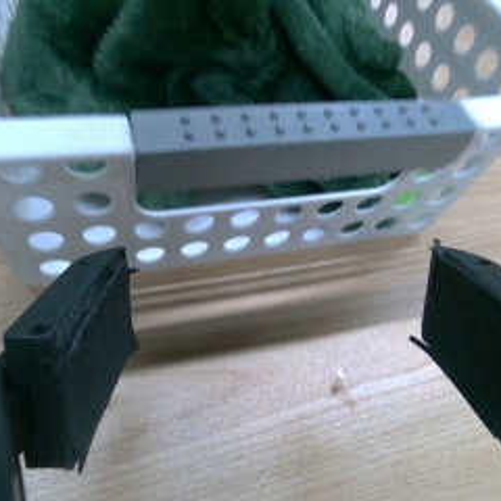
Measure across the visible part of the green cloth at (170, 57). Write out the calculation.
True span ~ 13.7 cm
Opposite edges: (5, 57), (399, 57)
Apparent span = 399 - 5 = 394 px
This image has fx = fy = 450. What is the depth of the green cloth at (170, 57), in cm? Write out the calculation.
Depth = focal length * true span / apparent span = 450 * 13.7 / 394 = 15.6 cm
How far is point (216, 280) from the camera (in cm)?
16.0
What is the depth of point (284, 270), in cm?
16.6
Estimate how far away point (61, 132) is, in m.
0.09
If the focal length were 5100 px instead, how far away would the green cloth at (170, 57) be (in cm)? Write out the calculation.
Depth = focal length * true span / apparent span = 5100 * 13.7 / 394 = 177.3 cm
